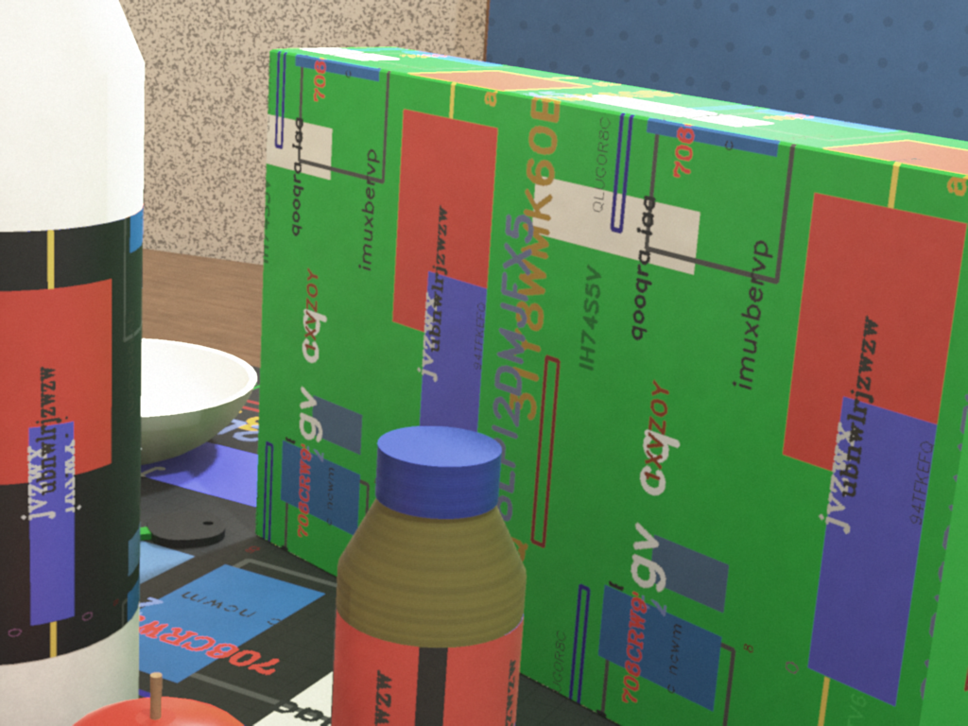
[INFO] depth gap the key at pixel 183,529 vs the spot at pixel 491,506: 205 mm
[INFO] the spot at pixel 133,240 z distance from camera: 408 mm
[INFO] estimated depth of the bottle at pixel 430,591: 381 mm
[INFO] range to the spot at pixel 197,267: 4011 mm
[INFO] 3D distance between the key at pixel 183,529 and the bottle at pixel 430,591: 235 mm
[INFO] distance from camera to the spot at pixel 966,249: 376 mm
